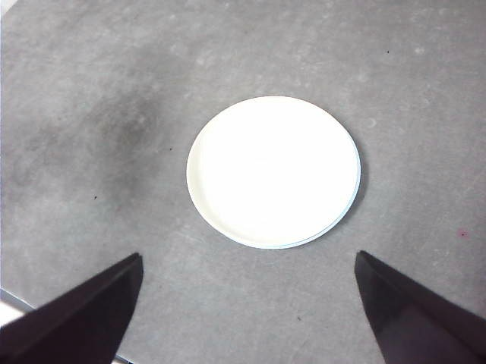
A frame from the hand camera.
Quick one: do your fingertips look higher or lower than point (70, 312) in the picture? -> higher
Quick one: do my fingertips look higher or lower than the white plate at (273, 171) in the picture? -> lower
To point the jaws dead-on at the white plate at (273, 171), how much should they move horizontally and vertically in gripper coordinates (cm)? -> 3 right; 7 down
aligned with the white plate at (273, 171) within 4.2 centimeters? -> no
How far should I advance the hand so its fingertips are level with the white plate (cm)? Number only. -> 31
